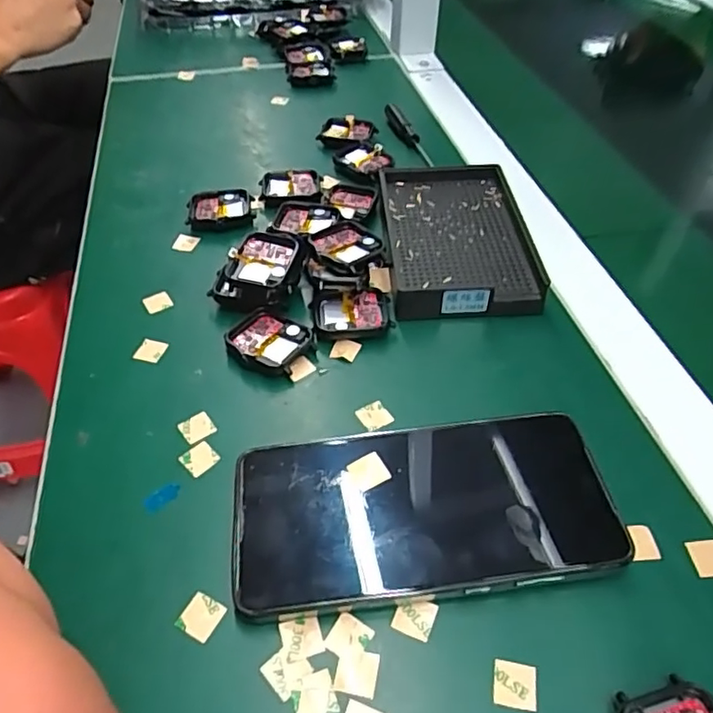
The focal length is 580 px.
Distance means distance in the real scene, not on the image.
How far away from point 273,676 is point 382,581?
5.3cm

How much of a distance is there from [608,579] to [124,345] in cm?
27.6

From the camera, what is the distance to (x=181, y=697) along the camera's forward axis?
212mm

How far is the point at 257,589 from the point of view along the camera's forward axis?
22.9 centimetres

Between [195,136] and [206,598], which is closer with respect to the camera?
[206,598]

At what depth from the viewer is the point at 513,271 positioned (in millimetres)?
360

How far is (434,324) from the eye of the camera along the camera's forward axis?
351mm

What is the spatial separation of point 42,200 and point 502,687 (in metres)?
0.82

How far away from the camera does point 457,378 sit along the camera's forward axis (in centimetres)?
32.2

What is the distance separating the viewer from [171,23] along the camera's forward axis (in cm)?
69.4

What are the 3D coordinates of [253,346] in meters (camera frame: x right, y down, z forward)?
(-0.058, -0.006, 0.326)

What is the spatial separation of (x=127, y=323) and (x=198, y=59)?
42.6cm

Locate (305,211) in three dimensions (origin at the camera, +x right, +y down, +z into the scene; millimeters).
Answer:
(-35, -100, 397)

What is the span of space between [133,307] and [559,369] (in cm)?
25.8

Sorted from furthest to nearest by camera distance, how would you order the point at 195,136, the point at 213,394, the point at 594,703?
the point at 195,136 > the point at 213,394 > the point at 594,703

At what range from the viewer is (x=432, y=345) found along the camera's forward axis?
345 mm

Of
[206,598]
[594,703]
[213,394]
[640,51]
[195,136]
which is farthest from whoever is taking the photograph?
[640,51]

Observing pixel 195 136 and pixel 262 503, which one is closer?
pixel 262 503

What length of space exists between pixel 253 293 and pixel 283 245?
0.04 m

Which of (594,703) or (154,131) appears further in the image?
(154,131)

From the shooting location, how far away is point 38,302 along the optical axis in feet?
2.76

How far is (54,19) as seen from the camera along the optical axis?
610mm

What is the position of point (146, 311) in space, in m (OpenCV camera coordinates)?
(-0.131, -0.028, 0.359)
